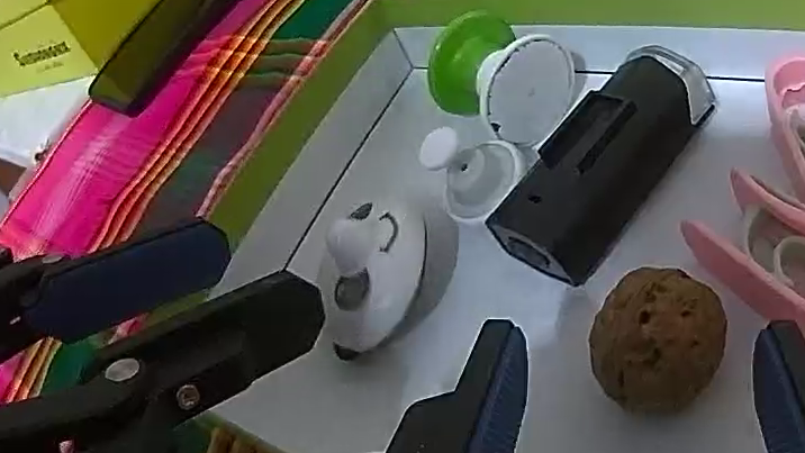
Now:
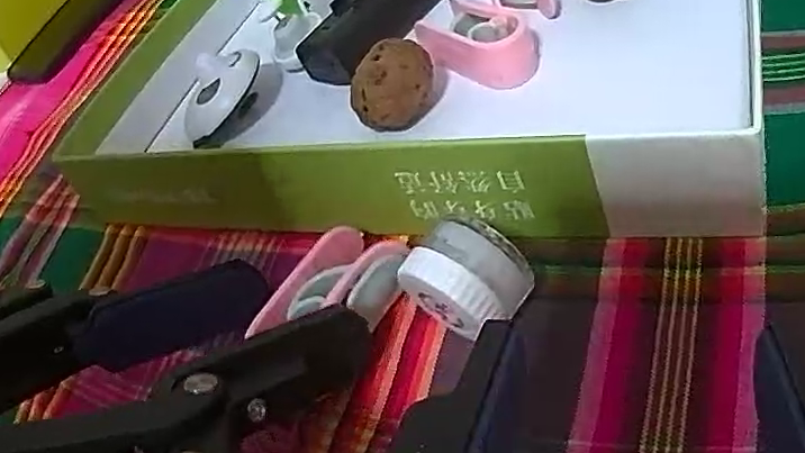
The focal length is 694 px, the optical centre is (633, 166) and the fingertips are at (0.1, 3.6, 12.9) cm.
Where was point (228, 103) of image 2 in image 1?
[388, 311]
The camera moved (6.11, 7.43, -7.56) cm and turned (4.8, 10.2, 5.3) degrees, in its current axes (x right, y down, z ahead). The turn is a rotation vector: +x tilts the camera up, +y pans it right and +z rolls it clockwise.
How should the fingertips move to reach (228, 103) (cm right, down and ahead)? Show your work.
In image 1: (388, 311)
Lens distortion: large, but it mostly cancels out here
Without the rotation = (388, 311) rotated by (-4.8, -10.2, -5.3) degrees = (250, 419)
Disparity in y = 419 - 103 = 316 px
Pixels from centre = 419 - 166 = 253 px
Depth = (focal length * move down - pixels from centre * move ahead) / disparity = (694 * 7.43 - 253 * (-7.56)) / 316 = (5156.42 - (-1912.68)) / 316 = 7069.1 / 316 = 22.4 cm
Right of the camera ~ -14.9 cm
Down from the camera ~ -2.3 cm
From the fingertips = (right, down, depth) - fingertips = (-14.9, -2.3, 22.4) - (0.1, 3.6, 12.9) = (-15.0, -5.9, 9.5) cm
Between the fingers? no
